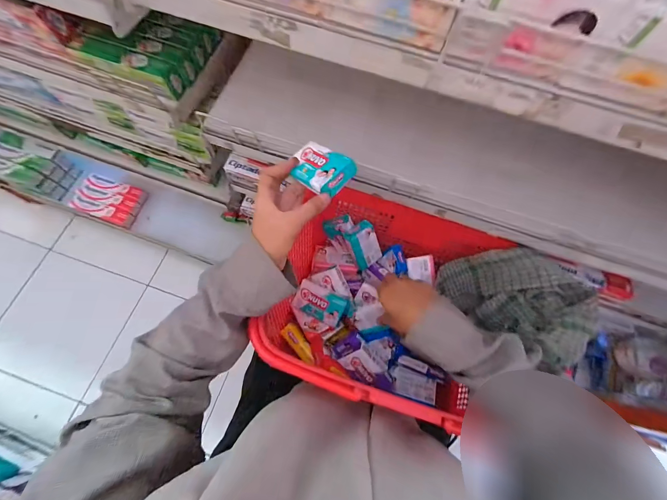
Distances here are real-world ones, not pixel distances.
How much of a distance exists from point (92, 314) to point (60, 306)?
0.380 ft

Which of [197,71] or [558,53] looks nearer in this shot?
[558,53]

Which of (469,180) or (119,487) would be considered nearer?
(119,487)

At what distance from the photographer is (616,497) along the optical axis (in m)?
0.22

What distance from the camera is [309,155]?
1.122ft

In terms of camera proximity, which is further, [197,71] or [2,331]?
[2,331]

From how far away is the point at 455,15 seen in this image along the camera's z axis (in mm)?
207

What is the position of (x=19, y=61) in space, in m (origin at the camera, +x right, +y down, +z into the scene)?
(-0.521, -0.313, 0.486)

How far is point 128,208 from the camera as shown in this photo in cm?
99.1

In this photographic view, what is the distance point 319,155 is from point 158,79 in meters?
0.30

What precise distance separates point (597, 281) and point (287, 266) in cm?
52.7

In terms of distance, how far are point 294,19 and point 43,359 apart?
1510mm

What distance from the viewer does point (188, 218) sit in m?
1.10

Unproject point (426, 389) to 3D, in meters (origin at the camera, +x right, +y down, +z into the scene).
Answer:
(0.155, 0.232, 0.483)

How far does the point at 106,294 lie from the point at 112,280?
0.06 meters

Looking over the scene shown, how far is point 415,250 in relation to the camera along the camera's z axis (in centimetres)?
54.7

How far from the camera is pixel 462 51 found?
8.85 inches

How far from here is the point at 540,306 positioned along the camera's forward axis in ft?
1.37

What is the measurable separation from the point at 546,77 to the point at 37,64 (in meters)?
0.72

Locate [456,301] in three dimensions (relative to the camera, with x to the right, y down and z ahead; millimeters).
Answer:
(211, 88, 498)

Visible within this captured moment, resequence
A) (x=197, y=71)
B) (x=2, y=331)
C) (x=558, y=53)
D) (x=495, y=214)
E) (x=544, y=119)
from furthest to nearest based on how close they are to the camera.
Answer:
(x=2, y=331) > (x=495, y=214) > (x=197, y=71) > (x=544, y=119) > (x=558, y=53)

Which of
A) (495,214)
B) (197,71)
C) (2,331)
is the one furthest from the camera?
(2,331)

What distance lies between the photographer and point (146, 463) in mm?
248
